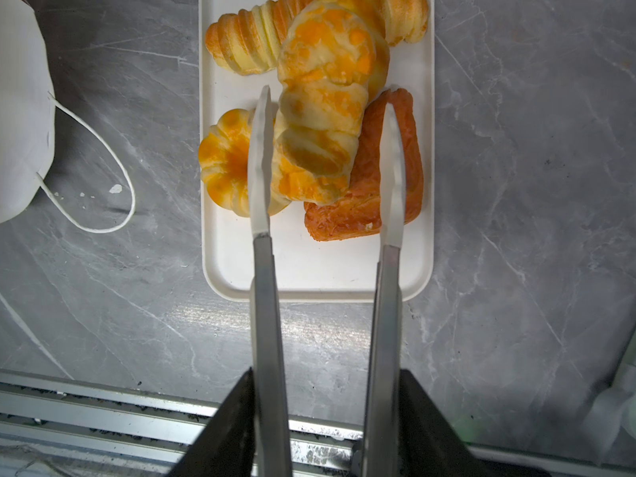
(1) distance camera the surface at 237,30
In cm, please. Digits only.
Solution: 22.9
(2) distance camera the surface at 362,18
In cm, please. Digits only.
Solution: 18.2
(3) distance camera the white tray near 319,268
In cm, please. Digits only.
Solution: 26.6
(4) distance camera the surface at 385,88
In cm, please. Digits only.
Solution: 25.4
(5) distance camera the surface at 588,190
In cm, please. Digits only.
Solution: 25.0
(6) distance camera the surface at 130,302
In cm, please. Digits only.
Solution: 28.2
